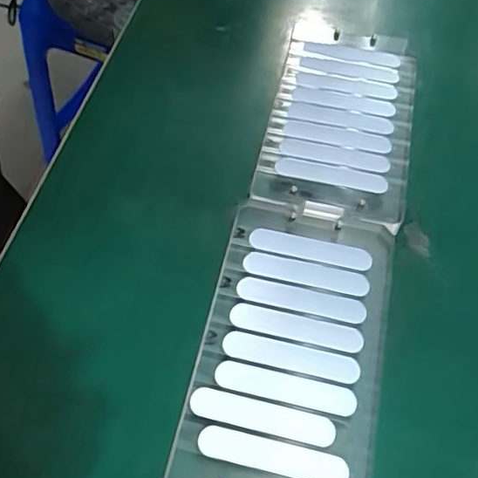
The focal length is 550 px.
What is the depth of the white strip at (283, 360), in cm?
20.2
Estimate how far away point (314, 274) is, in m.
0.218
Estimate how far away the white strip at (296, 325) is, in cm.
20.9
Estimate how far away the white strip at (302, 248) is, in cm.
22.6
